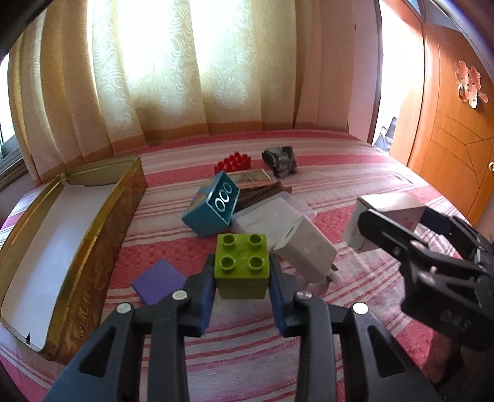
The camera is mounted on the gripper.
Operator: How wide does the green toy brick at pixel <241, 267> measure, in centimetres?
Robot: 3.1
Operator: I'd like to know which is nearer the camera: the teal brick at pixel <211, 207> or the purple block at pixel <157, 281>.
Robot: purple block
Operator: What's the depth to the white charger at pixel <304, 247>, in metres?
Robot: 0.140
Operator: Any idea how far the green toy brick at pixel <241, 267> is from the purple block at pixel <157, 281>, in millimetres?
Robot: 75
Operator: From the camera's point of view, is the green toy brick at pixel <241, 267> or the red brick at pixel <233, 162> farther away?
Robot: red brick
